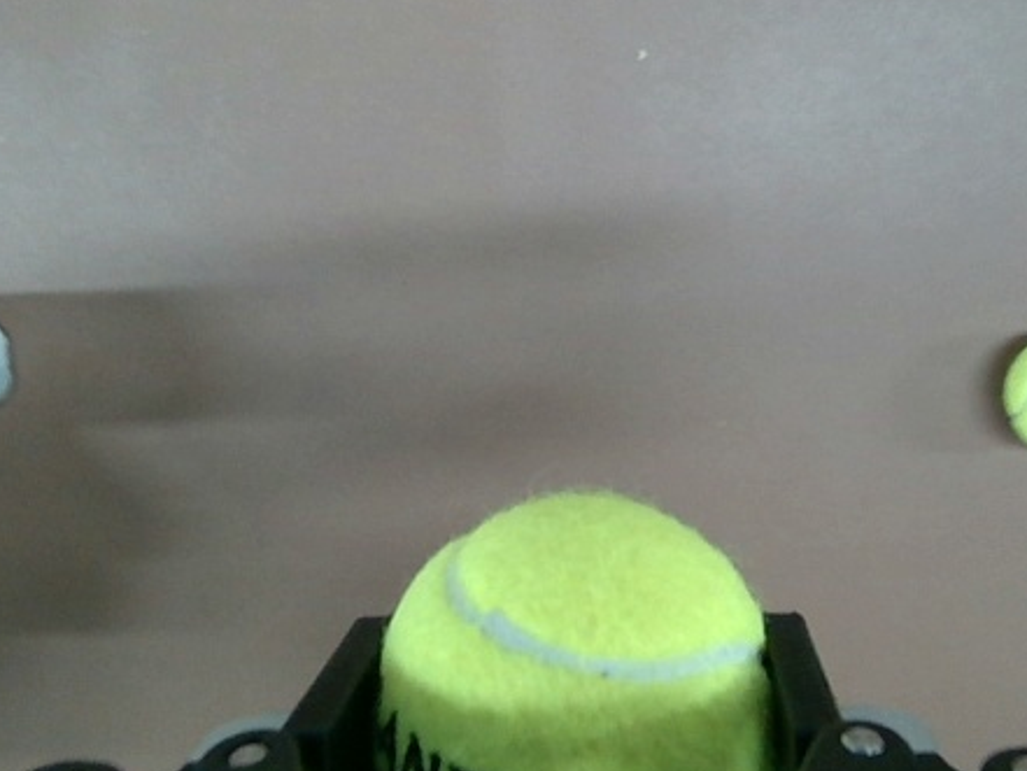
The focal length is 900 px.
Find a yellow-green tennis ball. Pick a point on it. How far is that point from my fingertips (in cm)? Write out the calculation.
Where the fingertips would meet: at (579, 650), depth ≈ 16.4 cm
Yellow-green tennis ball: at (574, 681), depth ≈ 11.5 cm
Ahead = object depth − fingertip depth = 11.5 − 16.4 = -4.9 cm
Right of the fingertips ≈ 0.3 cm
Down from the fingertips ≈ -1.4 cm
Distance = √(ahead² + right² + down²) = √((-4.9)² + 0.3² + (-1.4)²) = 5.1 cm
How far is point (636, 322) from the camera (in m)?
0.51
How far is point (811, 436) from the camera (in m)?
0.51
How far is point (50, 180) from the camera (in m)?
0.51
